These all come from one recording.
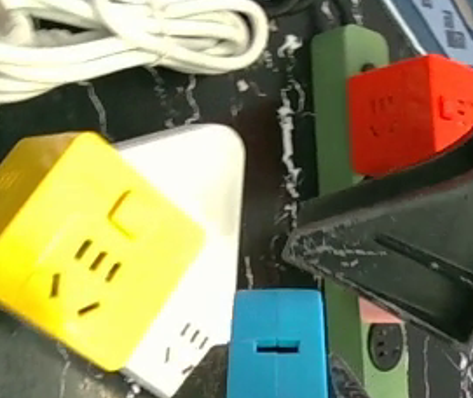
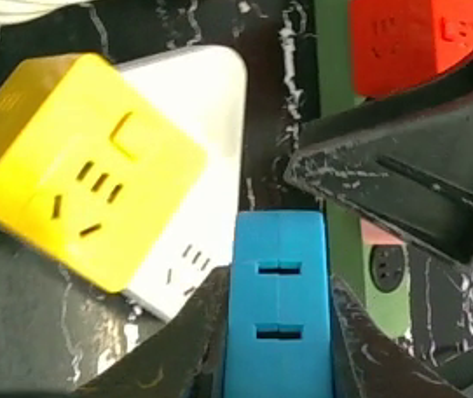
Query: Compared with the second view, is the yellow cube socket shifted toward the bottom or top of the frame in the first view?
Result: bottom
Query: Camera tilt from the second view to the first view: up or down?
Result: up
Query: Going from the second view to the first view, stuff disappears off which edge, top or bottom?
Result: bottom
